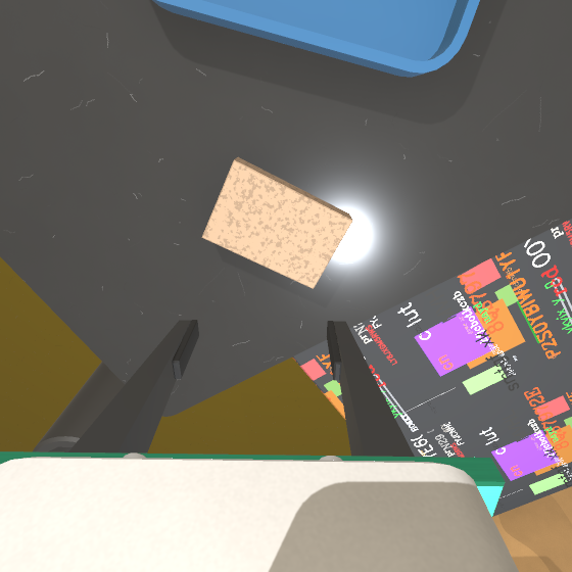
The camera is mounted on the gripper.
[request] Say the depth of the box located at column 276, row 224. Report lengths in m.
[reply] 0.259 metres.
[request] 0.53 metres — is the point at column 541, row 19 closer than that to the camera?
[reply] Yes.
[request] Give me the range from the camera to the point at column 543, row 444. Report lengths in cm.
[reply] 36.8 centimetres.
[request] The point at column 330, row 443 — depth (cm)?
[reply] 148.1 centimetres.
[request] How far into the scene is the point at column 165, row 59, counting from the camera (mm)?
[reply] 237 millimetres.
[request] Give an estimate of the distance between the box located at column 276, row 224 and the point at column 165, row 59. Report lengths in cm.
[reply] 12.5 centimetres.
